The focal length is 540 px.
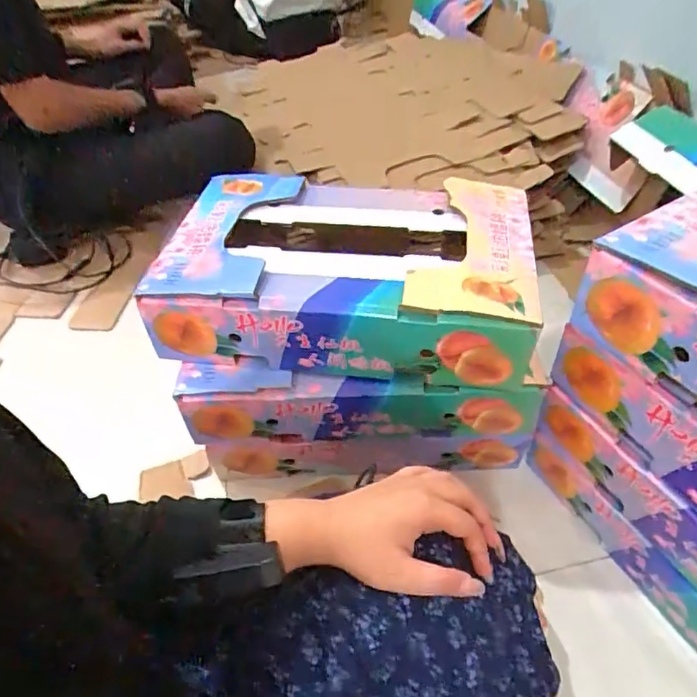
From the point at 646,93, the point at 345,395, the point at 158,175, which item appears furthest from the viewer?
the point at 158,175

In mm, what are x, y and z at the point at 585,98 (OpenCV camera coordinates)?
(450, -474, 1017)

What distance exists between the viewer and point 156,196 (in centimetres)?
117.7

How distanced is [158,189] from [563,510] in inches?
39.14

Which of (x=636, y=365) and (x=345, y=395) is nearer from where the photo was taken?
(x=636, y=365)

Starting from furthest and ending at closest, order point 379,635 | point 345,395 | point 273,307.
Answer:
point 345,395
point 273,307
point 379,635

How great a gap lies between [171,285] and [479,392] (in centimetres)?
33.3

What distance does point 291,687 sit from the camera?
1.201 feet

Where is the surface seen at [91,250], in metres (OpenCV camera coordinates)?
(-0.470, -0.179, 0.983)

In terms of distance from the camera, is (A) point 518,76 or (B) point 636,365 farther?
(A) point 518,76

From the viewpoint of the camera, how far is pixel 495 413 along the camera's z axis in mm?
593

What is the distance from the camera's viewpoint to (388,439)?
638mm

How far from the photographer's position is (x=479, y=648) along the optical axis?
0.398 m

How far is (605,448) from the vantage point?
21.51 inches

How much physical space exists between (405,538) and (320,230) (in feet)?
1.244

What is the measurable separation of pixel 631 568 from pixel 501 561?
0.847 feet

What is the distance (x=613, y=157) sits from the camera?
0.893 meters

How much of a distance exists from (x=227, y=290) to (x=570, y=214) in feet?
2.514

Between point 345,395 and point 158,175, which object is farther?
point 158,175

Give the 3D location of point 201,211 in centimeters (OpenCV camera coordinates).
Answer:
(-17.0, -16.0, 62.4)

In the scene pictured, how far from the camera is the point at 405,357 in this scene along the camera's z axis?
537 millimetres

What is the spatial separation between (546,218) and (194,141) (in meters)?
0.675

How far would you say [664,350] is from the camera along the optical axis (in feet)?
1.384
